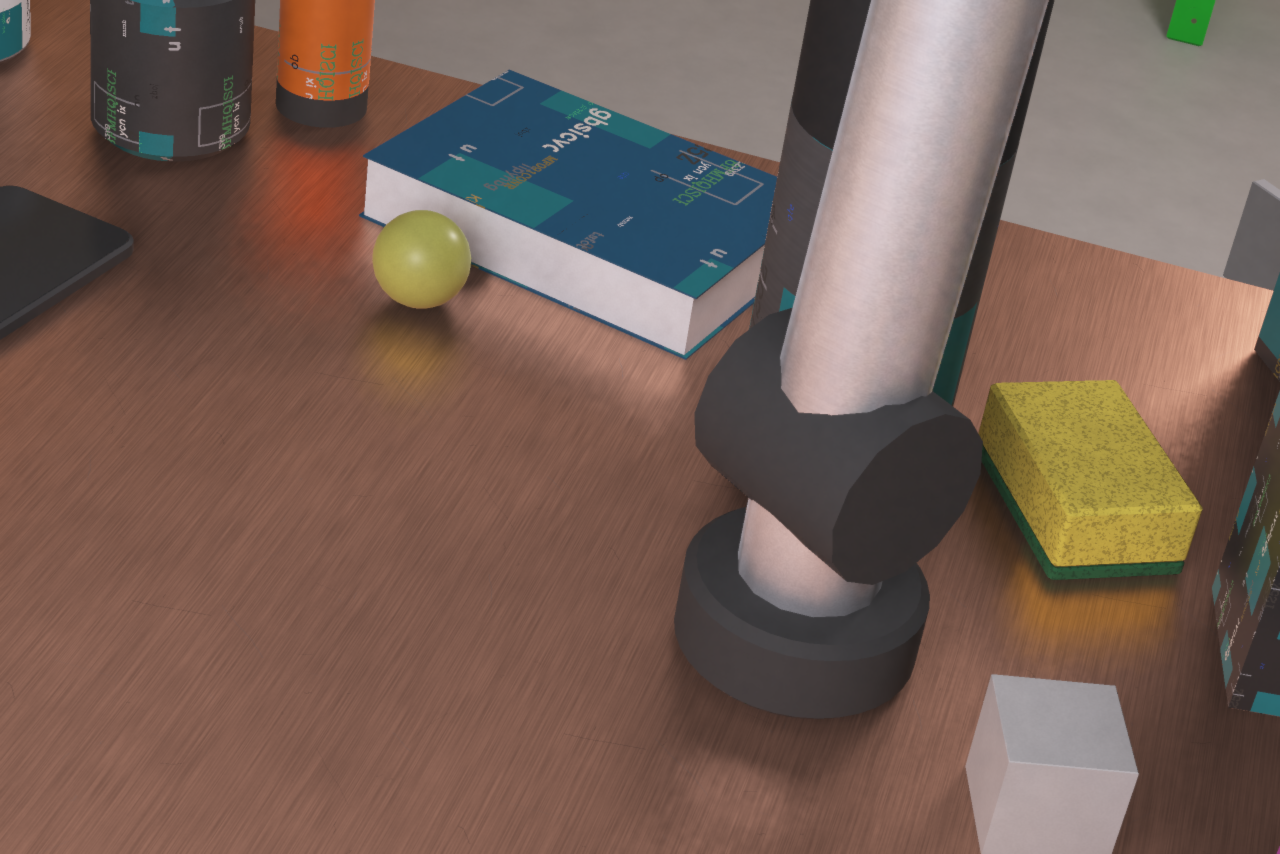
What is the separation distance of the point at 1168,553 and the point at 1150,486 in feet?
0.092

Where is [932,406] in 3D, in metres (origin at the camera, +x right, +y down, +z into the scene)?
(0.098, -0.007, 0.795)

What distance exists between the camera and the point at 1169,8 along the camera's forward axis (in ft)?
9.728

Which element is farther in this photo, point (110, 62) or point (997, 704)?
point (110, 62)

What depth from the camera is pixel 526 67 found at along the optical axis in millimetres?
2600

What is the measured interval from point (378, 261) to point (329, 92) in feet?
0.540

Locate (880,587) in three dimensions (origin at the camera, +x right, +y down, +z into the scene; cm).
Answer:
(8.7, 5.8, 85.8)

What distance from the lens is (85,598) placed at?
851mm

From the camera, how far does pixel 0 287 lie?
993 millimetres

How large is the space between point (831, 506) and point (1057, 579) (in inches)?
7.14

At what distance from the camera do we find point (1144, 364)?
1.077 meters

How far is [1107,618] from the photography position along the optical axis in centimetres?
91.9

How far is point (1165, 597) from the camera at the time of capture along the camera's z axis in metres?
0.935

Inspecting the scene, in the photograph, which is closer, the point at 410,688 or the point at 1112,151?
the point at 410,688

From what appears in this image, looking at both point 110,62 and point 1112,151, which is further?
point 1112,151

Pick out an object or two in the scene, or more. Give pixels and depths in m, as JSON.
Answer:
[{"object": "book", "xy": [585, 208], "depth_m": 1.062}, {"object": "sponge", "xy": [1087, 480], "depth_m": 0.933}]

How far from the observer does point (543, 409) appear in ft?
3.234

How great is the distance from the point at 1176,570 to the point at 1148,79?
1936 millimetres
